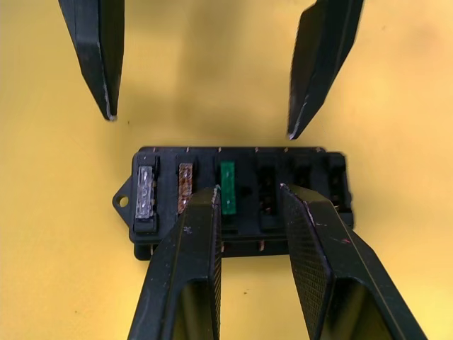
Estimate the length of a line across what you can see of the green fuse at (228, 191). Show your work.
Physical size ~ 2.1 cm
Opposite edges: (227, 161), (229, 214)
Size in pixels = sqrt((229 - 227)**2 + (214 - 161)**2) = 53 px
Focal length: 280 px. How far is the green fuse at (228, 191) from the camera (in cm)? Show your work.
Distance from the camera = focal length * physical size / size in pixels = 280 * 2.1 / 53 = 11.1 cm
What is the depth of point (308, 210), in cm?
7.3
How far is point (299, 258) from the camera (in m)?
0.077
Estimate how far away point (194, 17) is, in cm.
16.3
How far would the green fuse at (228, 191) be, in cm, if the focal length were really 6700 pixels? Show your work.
Distance from the camera = focal length * physical size / size in pixels = 6700 * 2.1 / 53 = 265.5 cm
